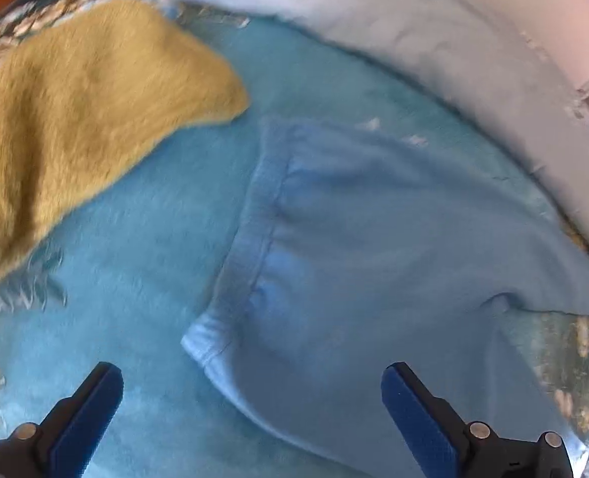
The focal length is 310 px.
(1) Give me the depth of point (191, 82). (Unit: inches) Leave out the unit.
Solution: 8.1
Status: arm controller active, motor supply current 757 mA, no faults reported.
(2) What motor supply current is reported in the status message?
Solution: The reported motor supply current is 757 mA.
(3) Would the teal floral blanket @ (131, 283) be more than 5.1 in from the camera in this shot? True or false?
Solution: true
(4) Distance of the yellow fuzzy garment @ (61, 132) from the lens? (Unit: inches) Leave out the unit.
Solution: 6.4
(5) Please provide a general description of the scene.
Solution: A blue garment lies spread on a teal cloth that has a floral pattern in places. A fuzzy yellow fabric is at the upper left, and a pale grey fabric lies across the upper right. Two dark gripper fingers with blue pads are visible along the bottom edge.
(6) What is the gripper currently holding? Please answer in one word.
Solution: Nothing
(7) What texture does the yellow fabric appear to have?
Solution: The yellow fabric appears to have a soft, fuzzy texture.
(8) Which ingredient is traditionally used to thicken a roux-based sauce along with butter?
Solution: Wheat flour
